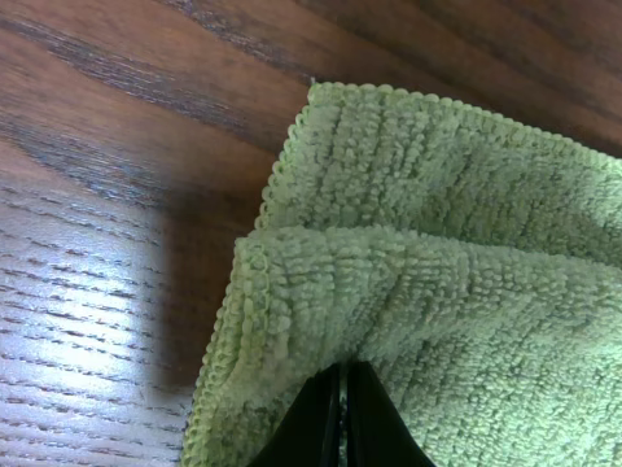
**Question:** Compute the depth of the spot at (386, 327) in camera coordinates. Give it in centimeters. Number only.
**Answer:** 8.9

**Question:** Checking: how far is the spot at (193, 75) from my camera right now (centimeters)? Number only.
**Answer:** 8.0

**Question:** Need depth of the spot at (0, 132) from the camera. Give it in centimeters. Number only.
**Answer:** 7.8

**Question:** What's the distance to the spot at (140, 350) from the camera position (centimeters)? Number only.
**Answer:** 9.0

